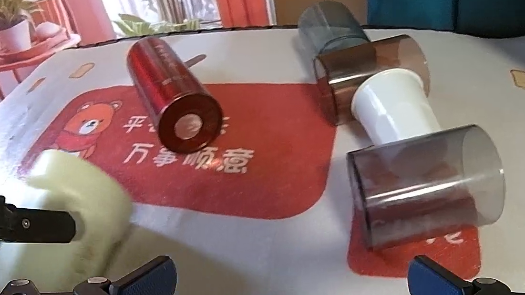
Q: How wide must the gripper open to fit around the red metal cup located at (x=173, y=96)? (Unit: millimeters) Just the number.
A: 52
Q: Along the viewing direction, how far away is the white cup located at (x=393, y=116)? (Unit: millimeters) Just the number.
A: 247
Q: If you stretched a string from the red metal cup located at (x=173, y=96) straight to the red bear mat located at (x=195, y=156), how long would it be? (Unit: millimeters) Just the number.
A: 61
